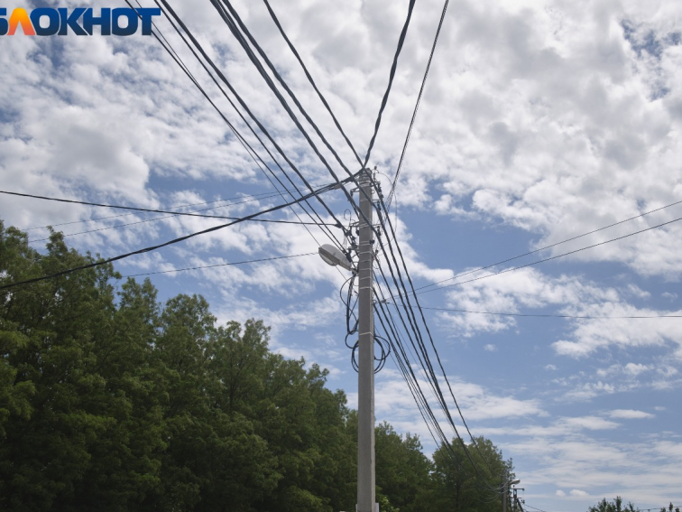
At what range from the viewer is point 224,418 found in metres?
30.0

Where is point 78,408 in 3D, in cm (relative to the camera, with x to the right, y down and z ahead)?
(-951, 554, 2384)

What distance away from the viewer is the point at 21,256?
929 inches

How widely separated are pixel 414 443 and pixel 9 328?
3631 cm

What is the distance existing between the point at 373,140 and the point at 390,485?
125 feet

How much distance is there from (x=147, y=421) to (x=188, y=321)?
304 inches

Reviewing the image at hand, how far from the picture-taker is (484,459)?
4731 centimetres

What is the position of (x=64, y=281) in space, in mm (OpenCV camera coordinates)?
(-10570, 968, 25117)

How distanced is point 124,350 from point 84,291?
2860 mm

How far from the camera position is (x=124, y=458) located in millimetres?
24933

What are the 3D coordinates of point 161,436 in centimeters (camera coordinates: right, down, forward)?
(-762, 769, 2787)

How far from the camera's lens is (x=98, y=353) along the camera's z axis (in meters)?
25.9

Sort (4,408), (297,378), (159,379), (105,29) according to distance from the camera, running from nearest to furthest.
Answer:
(105,29), (4,408), (159,379), (297,378)

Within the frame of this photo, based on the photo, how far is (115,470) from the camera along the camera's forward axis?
25289 mm

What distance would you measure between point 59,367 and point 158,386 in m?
5.20

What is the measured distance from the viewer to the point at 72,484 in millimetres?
23151

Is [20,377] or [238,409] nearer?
[20,377]

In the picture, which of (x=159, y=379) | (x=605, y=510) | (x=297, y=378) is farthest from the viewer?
(x=605, y=510)

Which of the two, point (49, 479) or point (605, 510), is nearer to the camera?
point (49, 479)

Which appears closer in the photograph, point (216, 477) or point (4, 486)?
point (4, 486)

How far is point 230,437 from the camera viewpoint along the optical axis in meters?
29.4

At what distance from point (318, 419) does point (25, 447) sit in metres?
19.5

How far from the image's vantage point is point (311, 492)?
118 feet
